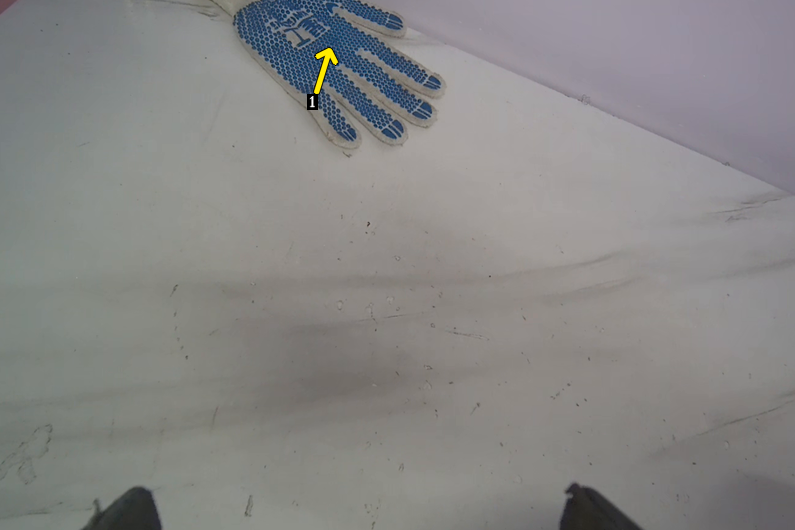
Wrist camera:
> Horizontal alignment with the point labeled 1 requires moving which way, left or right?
Left, as far as I can tell.
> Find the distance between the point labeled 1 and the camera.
Looks like 352 mm.
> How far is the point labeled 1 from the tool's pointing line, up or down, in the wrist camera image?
Moving 91 mm up aligns it.
